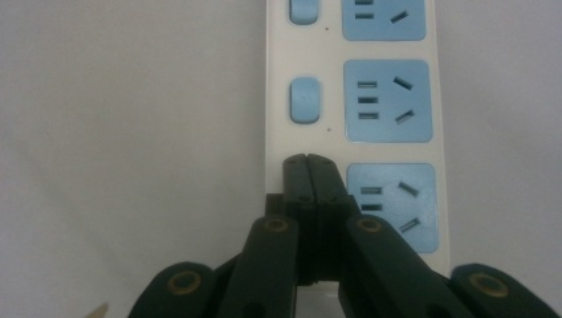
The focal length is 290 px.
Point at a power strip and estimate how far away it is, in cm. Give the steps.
Position in the image: (410, 100)
Edge pixels: (267, 137), (442, 137)
Apparent size = 442 - 267 = 175 px
True size ≈ 6.9 cm
Depth = focal length × true size / apparent size = 290 × 6.9 / 175 = 11.4 cm
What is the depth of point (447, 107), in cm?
14.4
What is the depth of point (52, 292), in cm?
13.4
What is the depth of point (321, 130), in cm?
11.4
